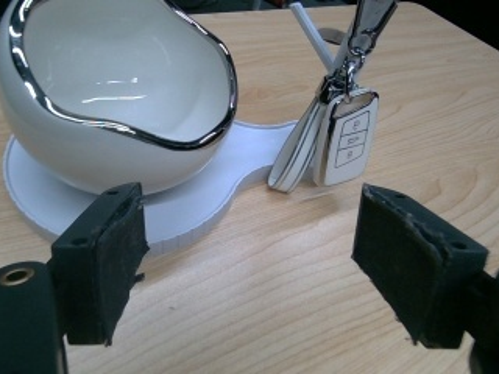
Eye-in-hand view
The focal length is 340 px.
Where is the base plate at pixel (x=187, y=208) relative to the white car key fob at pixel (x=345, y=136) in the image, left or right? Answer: left
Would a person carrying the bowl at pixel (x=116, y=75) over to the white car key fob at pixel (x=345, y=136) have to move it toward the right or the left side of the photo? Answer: right
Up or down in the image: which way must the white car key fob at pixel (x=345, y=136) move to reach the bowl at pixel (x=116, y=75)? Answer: up
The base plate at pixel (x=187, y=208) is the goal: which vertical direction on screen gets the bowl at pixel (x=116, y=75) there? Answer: down
